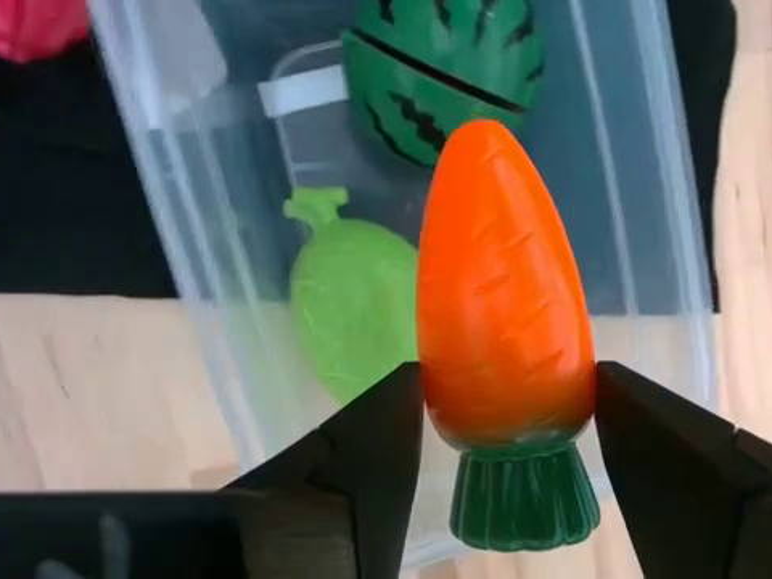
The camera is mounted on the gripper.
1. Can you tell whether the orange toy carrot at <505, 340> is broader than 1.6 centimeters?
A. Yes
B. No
A
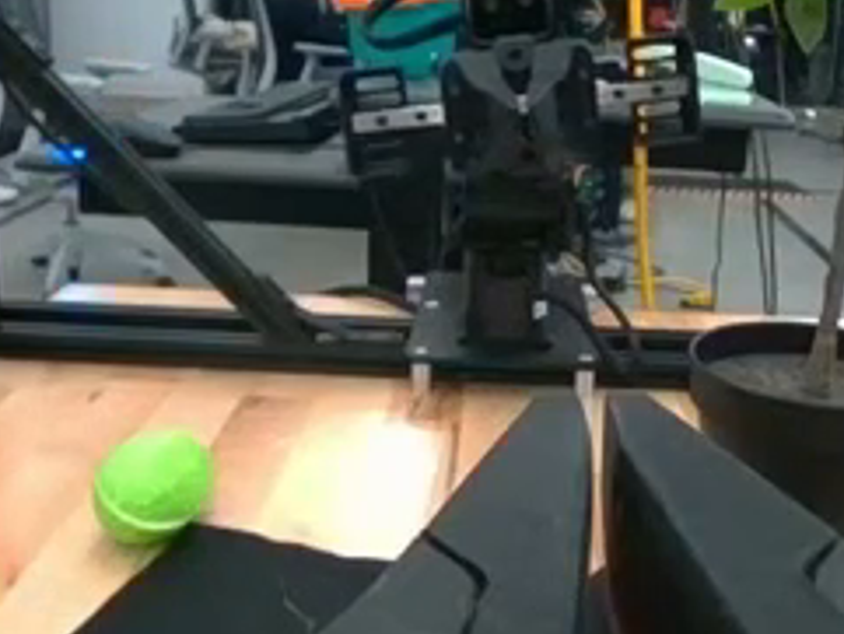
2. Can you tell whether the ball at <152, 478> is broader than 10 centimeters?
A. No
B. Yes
A
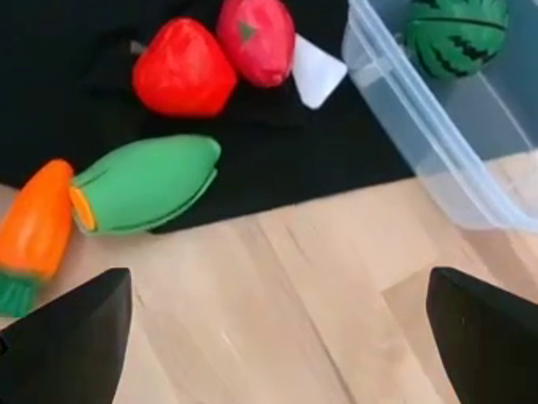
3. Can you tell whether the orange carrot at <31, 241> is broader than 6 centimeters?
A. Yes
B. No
B
